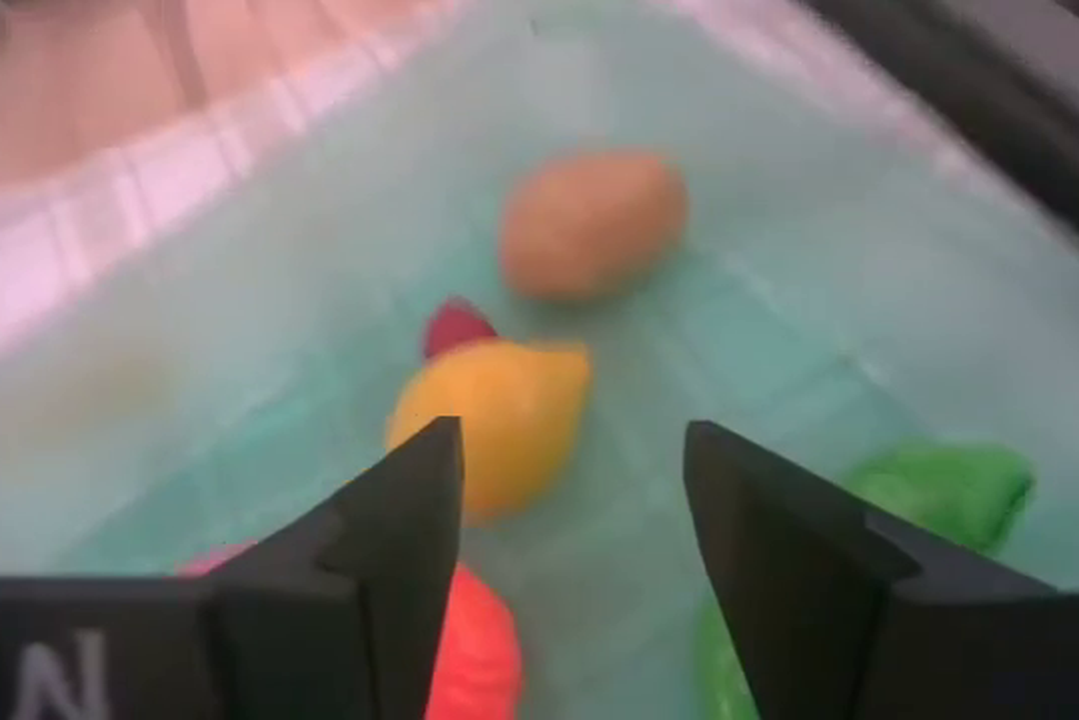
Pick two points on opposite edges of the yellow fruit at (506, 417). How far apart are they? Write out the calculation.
Actual size ≈ 4.1 cm
Opposite edges: (441, 357), (560, 467)
Apparent size = √((560 - 441)² + (467 - 357)²) = 162 px
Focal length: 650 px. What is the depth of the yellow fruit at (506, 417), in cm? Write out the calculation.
Depth = focal length × actual size / apparent size = 650 × 4.1 / 162 = 16.5 cm
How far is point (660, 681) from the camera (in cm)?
16.3
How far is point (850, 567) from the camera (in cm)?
6.4
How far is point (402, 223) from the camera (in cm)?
23.5
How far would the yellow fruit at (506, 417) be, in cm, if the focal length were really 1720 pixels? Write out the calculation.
Depth = focal length × actual size / apparent size = 1720 × 4.1 / 162 = 43.5 cm
